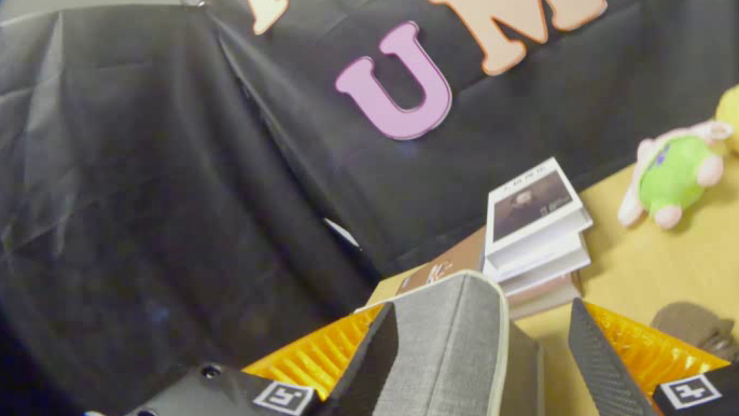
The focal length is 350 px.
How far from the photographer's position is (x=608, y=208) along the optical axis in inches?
22.22

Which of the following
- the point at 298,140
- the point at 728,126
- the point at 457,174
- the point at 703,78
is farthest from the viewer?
the point at 298,140

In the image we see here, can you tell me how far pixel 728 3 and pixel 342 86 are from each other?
1140 millimetres

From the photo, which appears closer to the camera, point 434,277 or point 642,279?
point 642,279

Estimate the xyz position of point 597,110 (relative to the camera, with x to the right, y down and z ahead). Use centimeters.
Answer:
(55.8, -27.9, 71.6)

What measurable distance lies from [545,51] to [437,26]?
11.71 inches

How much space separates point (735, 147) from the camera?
33.0 cm

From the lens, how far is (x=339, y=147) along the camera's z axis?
3.745 feet

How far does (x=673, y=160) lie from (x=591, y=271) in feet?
0.788

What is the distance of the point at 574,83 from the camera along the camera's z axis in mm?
712

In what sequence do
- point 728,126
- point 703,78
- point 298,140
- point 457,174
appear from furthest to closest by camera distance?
point 298,140, point 457,174, point 703,78, point 728,126

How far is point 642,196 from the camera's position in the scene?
1.375ft

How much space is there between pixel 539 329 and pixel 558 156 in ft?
1.936

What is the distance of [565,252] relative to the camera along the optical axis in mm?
443

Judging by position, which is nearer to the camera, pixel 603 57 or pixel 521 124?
pixel 603 57

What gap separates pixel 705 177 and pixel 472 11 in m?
0.721

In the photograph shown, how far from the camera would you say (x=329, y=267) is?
3.615 ft

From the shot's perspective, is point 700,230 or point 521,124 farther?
point 521,124

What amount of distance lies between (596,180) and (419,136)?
1.714ft

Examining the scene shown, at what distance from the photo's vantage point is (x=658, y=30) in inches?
20.69

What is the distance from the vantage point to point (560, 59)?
0.700m

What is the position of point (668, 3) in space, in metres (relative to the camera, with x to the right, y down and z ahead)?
(0.665, -0.565, 0.472)

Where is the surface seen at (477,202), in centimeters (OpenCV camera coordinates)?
(31.7, -1.8, 100.8)
